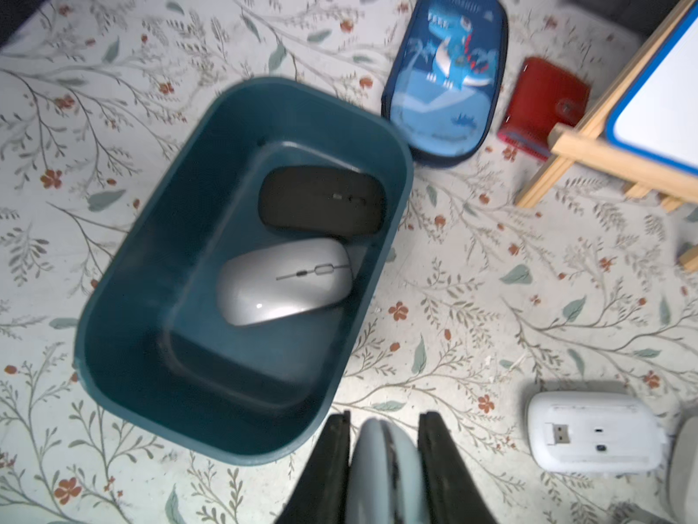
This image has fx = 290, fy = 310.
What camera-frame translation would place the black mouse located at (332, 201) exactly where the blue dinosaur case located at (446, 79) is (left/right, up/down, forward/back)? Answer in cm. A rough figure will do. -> right: 11 centimeters, up: 12 centimeters and forward: 3 centimeters
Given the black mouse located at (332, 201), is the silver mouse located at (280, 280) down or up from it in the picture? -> down
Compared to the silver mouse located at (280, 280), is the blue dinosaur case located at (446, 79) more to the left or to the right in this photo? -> right
